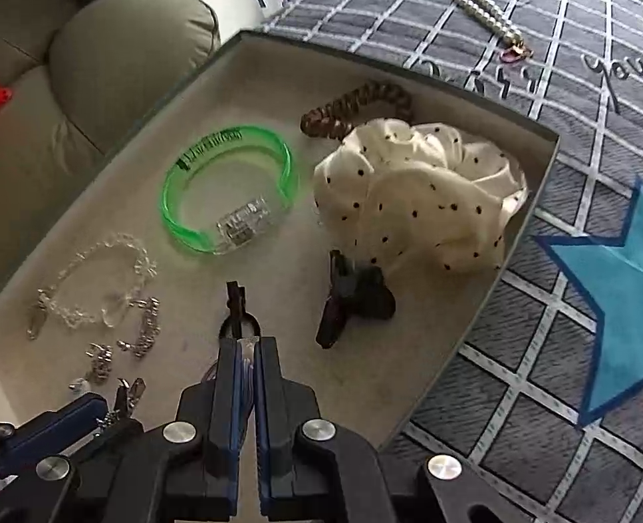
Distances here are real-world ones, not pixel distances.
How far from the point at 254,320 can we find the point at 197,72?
165 millimetres

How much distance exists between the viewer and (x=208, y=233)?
191 mm

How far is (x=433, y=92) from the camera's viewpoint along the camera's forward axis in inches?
7.49

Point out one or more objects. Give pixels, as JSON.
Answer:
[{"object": "checked cloth", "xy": [590, 434]}]

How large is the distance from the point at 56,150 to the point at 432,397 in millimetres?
508

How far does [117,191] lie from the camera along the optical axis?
8.87 inches

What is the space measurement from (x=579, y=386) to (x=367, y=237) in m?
0.12

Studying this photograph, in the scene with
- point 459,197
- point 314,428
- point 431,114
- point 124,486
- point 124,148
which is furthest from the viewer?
point 124,148

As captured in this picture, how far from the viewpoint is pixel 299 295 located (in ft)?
0.60

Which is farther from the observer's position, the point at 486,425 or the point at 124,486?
the point at 486,425

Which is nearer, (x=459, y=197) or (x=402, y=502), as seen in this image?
(x=402, y=502)

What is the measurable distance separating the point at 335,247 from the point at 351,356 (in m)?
0.05

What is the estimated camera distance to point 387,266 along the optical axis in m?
0.17

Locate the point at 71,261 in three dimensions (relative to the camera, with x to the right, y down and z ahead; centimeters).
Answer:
(-15.3, 0.1, 21.9)

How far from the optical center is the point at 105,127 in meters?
0.44

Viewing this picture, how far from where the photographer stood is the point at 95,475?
62mm

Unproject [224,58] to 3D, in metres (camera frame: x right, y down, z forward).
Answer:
(-0.060, -0.134, 0.242)

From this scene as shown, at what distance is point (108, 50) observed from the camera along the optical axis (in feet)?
1.49
